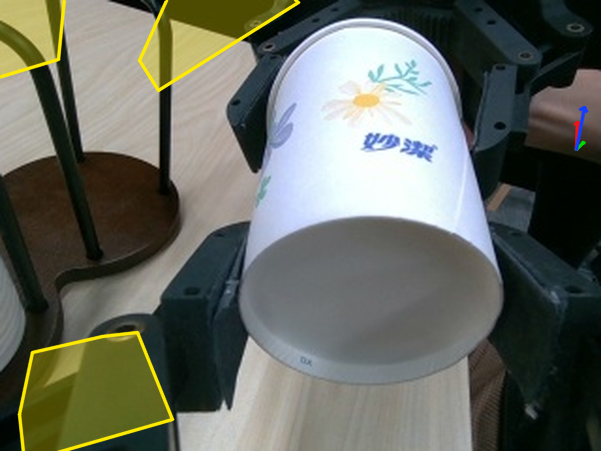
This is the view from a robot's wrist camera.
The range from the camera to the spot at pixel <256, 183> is 315 mm.
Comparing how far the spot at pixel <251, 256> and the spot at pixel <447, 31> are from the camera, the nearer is the spot at pixel <251, 256>.
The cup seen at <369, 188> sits 69 mm from the camera.
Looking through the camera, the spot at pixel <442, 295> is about 75 mm away.
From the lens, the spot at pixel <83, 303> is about 215 mm away.
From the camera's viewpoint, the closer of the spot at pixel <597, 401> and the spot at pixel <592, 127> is the spot at pixel <597, 401>.
